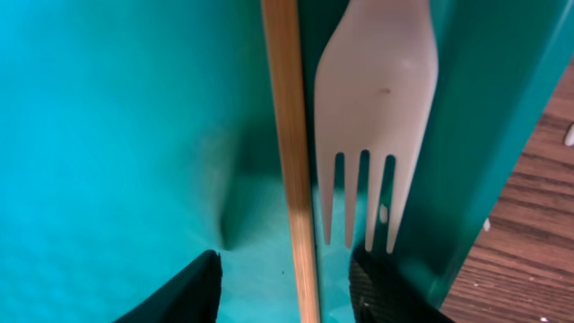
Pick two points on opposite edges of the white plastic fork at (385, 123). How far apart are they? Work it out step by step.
Actual span ≈ 2.5 cm
Edge pixels: (314, 115), (425, 129)
Apparent span = √((425 - 314)² + (129 - 115)²) = 112 px
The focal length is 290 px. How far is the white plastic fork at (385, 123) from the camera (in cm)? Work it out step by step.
Depth = focal length · actual span / apparent span = 290 · 2.5 / 112 = 6.5 cm
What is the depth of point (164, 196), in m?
0.10
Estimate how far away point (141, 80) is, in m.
0.08
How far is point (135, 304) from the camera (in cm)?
13.3
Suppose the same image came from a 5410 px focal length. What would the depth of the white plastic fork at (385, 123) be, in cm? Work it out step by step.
Depth = focal length · actual span / apparent span = 5410 · 2.5 / 112 = 120.8 cm
